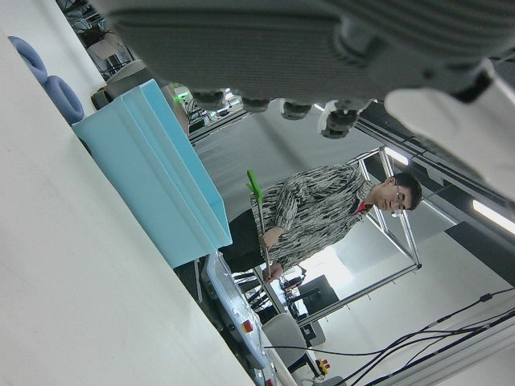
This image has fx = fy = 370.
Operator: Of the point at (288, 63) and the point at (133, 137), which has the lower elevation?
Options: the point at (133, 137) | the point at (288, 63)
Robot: the point at (133, 137)
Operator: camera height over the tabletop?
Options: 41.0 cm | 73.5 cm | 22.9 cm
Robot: 22.9 cm
